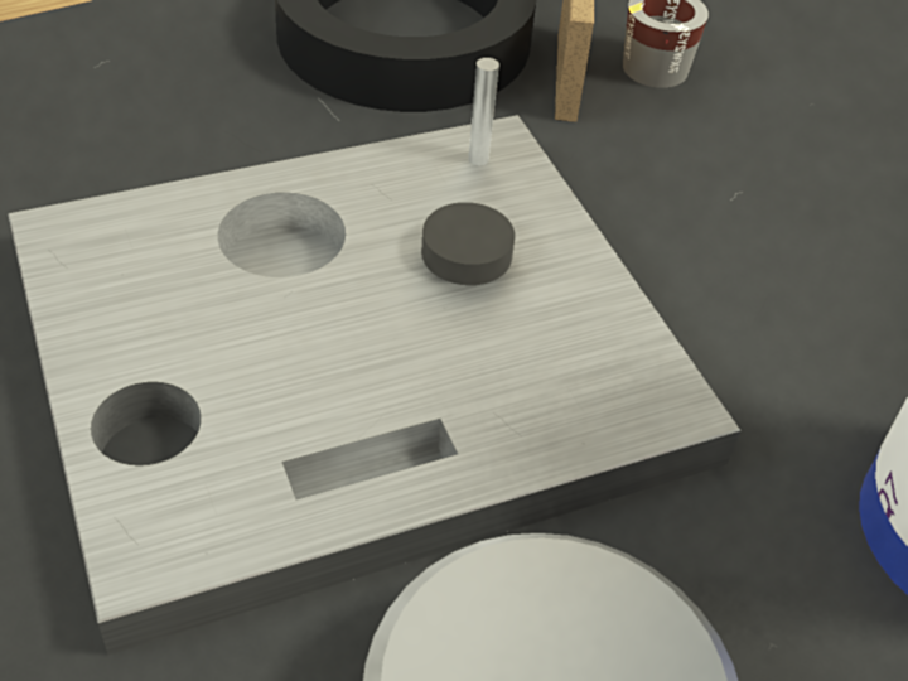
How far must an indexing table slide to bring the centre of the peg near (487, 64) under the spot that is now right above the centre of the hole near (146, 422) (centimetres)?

15.5

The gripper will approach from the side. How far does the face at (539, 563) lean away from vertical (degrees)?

90

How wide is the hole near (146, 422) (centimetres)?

3.0

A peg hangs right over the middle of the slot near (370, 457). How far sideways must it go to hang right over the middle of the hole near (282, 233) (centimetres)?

9.5

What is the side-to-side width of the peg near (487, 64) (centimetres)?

0.7

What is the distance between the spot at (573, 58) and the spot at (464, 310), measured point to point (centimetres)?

12.9

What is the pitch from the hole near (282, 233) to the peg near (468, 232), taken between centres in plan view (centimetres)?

6.0

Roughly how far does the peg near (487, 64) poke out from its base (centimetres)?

3.9

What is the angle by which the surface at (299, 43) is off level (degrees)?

90

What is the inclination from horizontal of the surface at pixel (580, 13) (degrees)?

2

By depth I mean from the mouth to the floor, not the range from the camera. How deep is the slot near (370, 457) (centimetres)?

1.3

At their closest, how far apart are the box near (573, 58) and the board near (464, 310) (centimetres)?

2.5

